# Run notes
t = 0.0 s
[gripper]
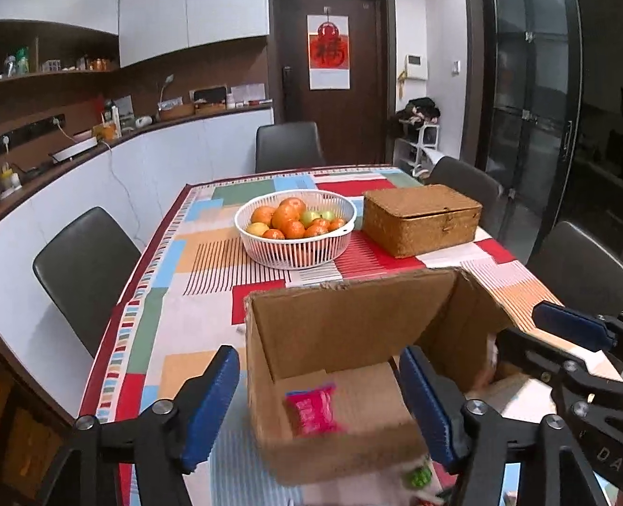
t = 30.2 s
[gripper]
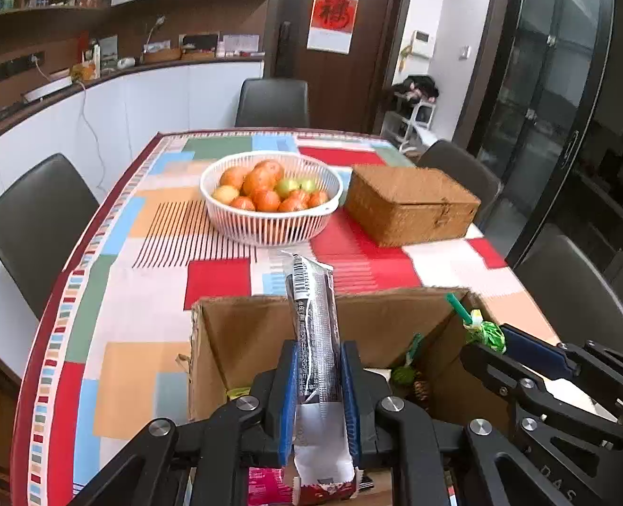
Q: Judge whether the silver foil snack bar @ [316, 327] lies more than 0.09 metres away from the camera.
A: Yes
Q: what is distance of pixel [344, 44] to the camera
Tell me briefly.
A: 1.825 metres.
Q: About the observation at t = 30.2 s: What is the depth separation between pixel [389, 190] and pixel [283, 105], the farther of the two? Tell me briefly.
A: Close to 0.942 metres.
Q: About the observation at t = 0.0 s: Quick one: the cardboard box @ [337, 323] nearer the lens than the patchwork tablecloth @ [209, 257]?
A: Yes
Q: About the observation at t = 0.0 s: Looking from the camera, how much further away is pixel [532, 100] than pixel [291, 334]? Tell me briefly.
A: It's 0.788 metres farther away.
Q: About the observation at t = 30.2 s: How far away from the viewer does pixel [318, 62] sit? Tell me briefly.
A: 1.903 metres or so.
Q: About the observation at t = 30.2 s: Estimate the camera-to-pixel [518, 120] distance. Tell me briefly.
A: Roughly 1.217 metres.
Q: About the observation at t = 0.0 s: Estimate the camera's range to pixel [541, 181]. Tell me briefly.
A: Maybe 1.191 metres.
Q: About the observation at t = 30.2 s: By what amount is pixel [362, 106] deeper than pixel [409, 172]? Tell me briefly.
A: About 1.624 metres further away.
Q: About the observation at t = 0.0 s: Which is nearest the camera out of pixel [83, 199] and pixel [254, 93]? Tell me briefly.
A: Pretty sure it's pixel [83, 199].
